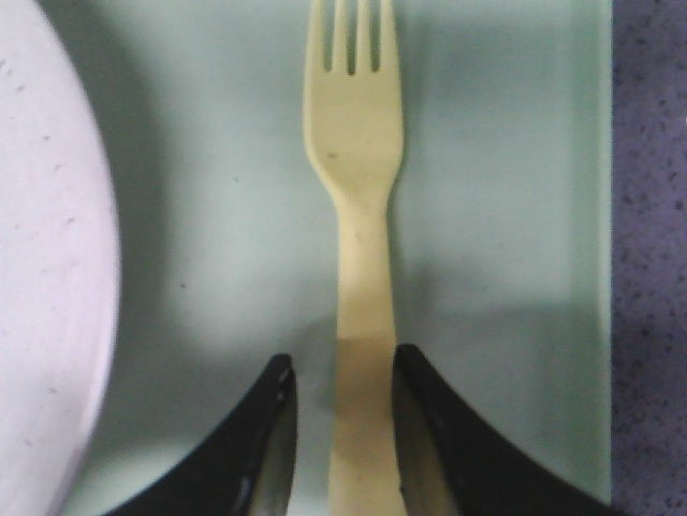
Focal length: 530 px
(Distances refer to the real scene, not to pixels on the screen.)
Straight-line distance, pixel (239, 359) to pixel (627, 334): 10 cm.
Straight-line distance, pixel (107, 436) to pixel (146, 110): 8 cm.
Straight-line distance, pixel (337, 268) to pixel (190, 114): 5 cm.
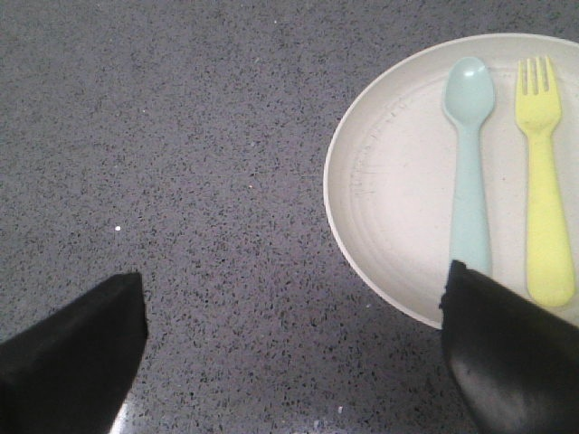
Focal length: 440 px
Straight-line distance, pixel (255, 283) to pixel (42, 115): 30 cm.
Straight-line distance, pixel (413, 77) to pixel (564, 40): 9 cm.
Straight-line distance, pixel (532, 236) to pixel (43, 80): 48 cm.
